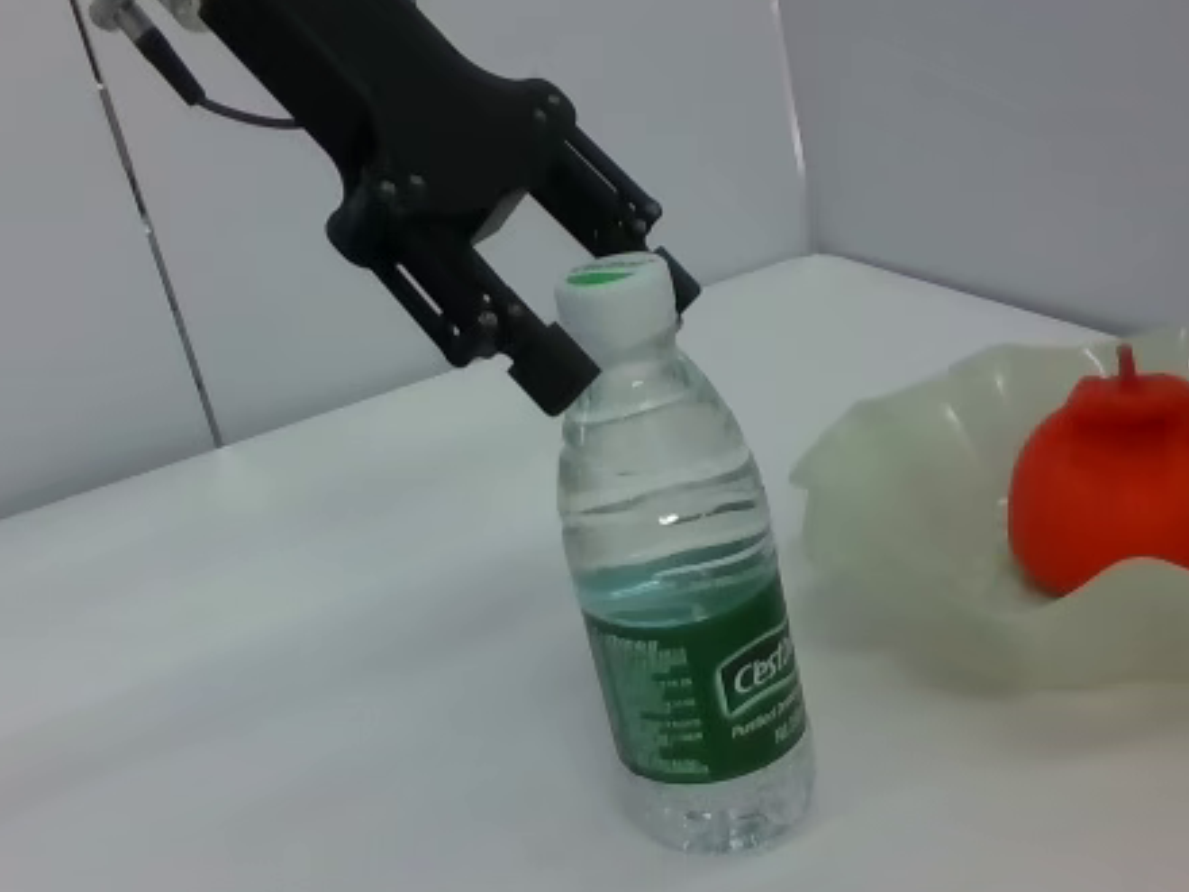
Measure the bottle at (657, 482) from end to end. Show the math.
Actual span ≈ 18.0 cm
Opposite edges: (614, 257), (729, 852)
Span in the image = √((729 - 614)² + (852 - 257)²) = 606 px
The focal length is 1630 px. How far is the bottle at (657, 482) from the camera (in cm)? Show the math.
Distance = focal length × actual span / span in the image = 1630 × 18.0 / 606 = 48.4 cm
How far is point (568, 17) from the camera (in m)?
0.975
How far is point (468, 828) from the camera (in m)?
0.539
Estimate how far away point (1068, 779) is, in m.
0.492
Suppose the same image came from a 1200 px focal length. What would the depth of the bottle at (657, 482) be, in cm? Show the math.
Distance = focal length × actual span / span in the image = 1200 × 18.0 / 606 = 35.6 cm
